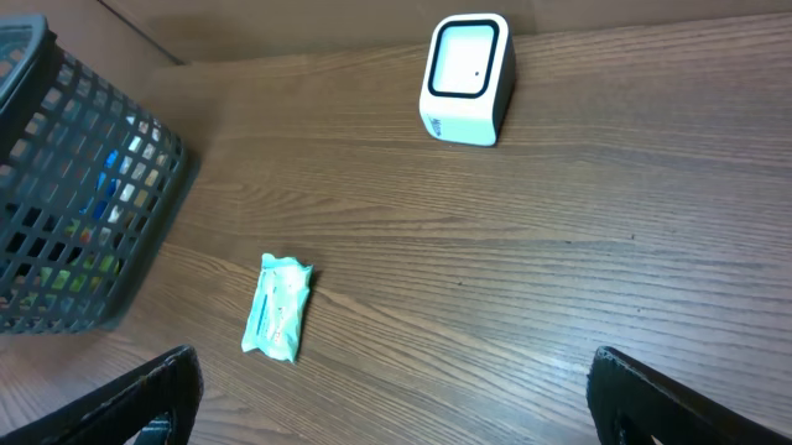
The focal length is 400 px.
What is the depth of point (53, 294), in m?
0.56
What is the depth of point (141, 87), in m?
0.94
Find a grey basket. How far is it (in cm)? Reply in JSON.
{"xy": [94, 167], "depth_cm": 55.7}
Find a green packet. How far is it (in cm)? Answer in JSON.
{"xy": [274, 328], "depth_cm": 48.7}
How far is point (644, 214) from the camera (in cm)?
37.5
